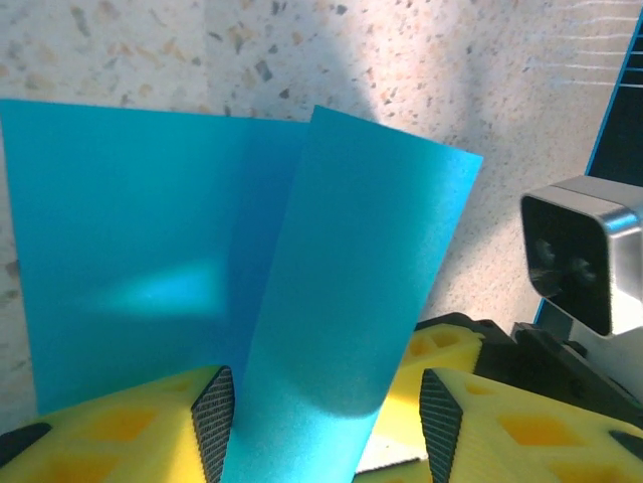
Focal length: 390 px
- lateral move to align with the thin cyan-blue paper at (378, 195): 0.4 inches right.
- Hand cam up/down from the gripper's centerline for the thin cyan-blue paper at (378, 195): Up.
